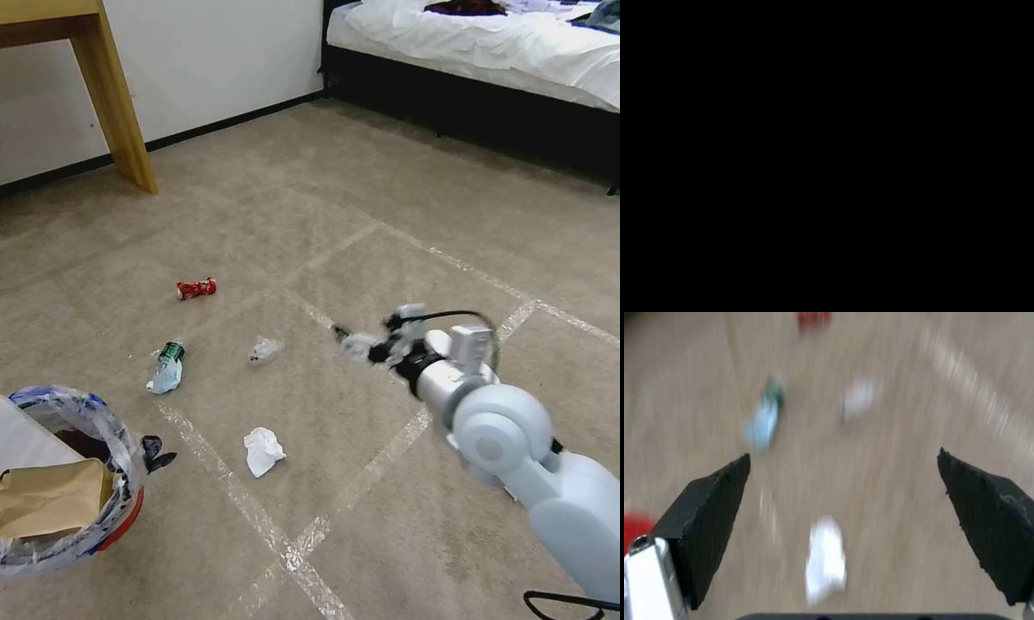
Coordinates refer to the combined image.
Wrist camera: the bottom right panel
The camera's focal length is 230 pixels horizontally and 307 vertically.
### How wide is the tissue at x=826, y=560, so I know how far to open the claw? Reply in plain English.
Side to side, the width of the tissue at x=826, y=560 is about 8.5 centimeters.

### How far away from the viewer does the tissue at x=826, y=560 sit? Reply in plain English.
From the viewpoint of this photo, the tissue at x=826, y=560 is 47.3 centimeters away.

